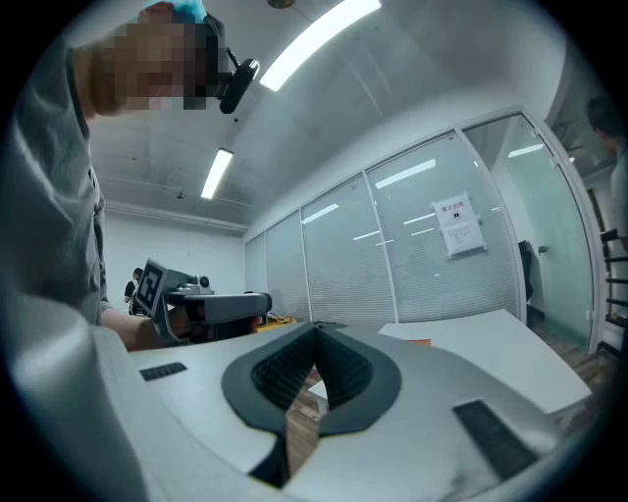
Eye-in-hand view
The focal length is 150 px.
Please compute the straight-line distance between the point at (366, 170) and the point at (195, 320). Use m. A rough figure will do.
1.8 m.
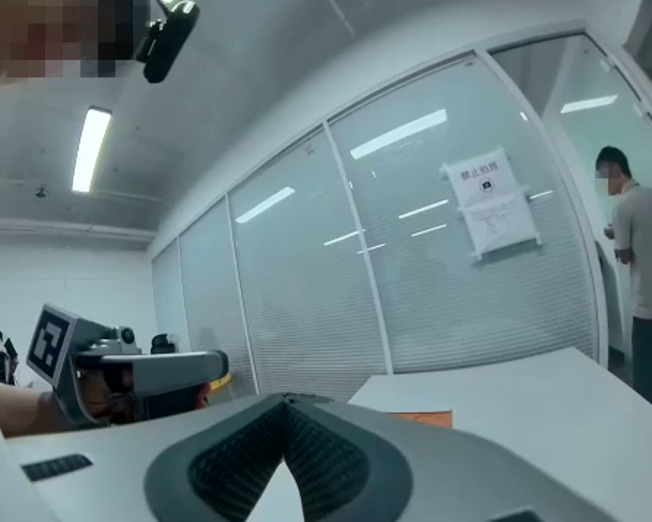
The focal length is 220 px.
Please compute the straight-line distance between the point at (312, 379) and the point at (341, 306). Use m. A rough figure will do.
0.5 m.
